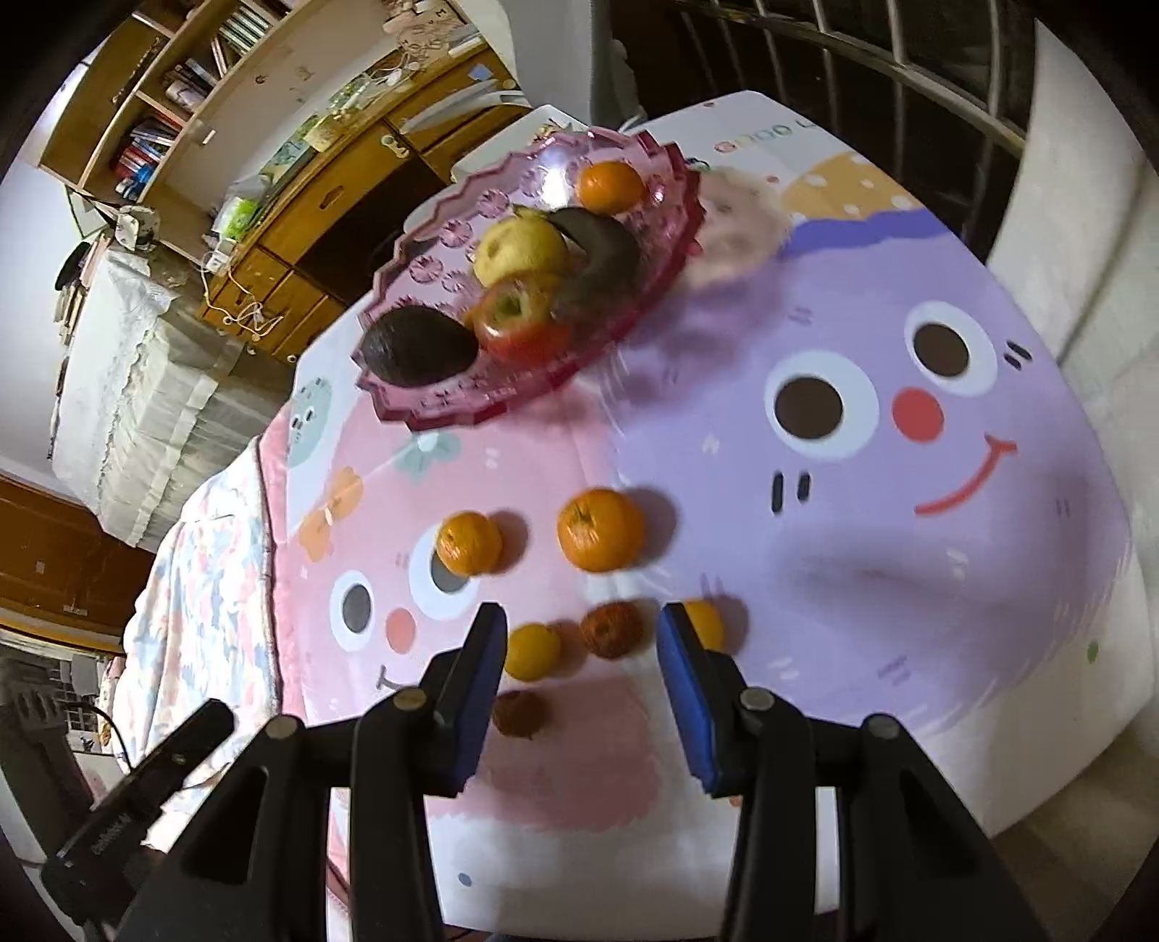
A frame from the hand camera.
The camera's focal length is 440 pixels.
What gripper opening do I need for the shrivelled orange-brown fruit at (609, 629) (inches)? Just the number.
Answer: 1.2
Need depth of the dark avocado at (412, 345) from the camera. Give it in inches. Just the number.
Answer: 9.6
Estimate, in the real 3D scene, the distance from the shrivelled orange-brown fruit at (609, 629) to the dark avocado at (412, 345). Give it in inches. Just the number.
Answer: 7.8
